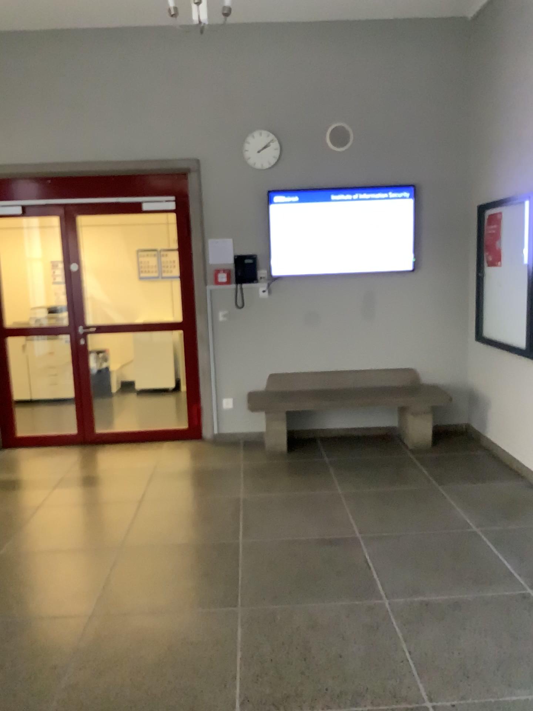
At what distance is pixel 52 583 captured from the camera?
10.0ft

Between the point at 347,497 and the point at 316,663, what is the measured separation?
1.69 m

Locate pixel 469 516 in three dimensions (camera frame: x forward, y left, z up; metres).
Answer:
(3.65, -1.25, -1.03)

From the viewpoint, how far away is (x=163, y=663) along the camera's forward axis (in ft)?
7.94

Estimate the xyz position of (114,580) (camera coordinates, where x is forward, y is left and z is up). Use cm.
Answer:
(306, 78, -120)

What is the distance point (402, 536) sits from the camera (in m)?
3.44

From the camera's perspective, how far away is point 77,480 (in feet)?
14.8

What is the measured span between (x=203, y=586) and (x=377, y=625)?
0.88 metres

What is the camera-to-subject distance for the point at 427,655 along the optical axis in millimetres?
2414

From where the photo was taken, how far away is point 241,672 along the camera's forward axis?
237cm

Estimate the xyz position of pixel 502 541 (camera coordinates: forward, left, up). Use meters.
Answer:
(3.32, -1.32, -1.08)

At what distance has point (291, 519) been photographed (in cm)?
372

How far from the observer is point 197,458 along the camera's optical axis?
16.3 ft

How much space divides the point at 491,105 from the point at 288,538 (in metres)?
3.67

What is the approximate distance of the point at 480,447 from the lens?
474 centimetres

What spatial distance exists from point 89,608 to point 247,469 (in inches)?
78.3
